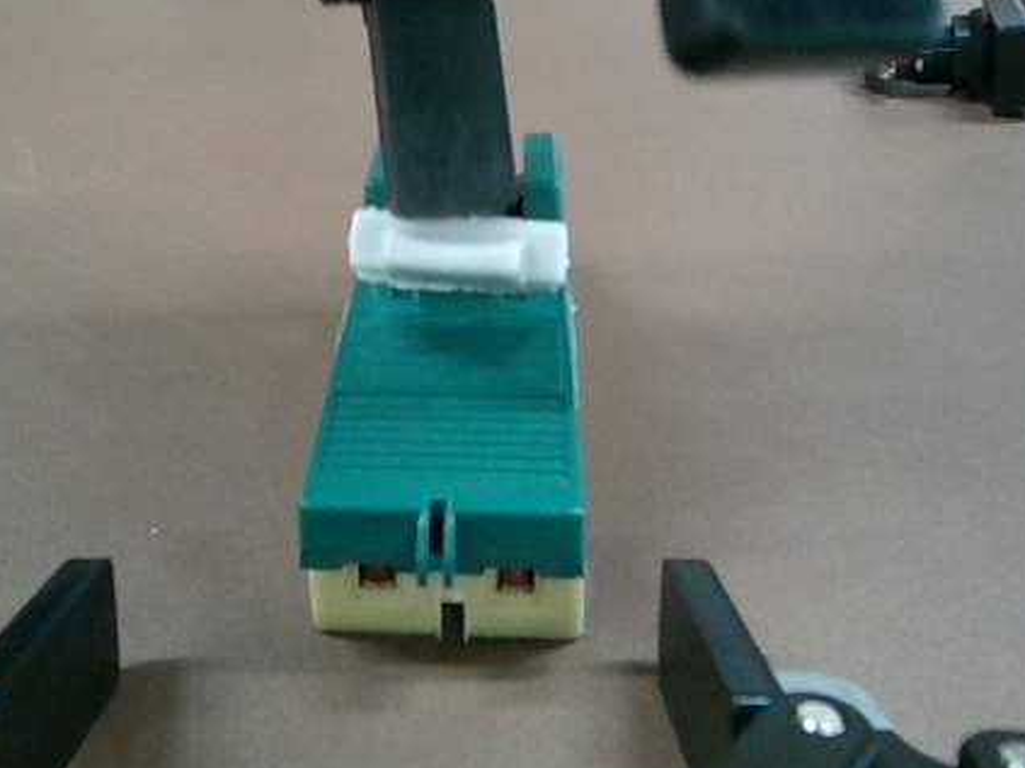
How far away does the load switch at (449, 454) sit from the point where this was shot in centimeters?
I'd say 14.9 cm.
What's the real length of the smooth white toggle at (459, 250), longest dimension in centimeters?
4.2 cm end to end.
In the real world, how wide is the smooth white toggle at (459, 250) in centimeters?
The smooth white toggle at (459, 250): about 1.3 cm.
